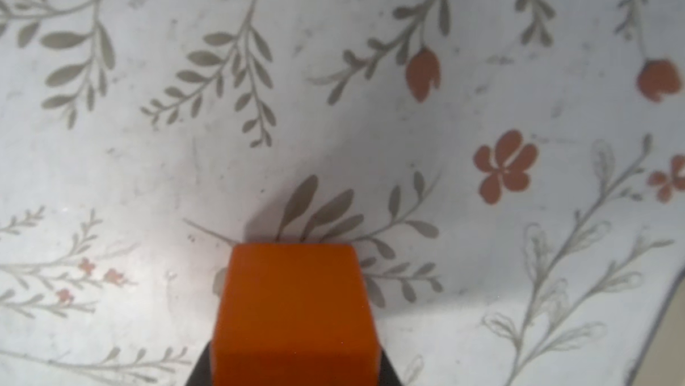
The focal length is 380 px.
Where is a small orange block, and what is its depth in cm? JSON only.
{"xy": [293, 338], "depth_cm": 7.1}
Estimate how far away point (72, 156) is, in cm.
8.6
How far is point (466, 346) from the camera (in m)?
0.110
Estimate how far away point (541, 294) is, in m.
0.106
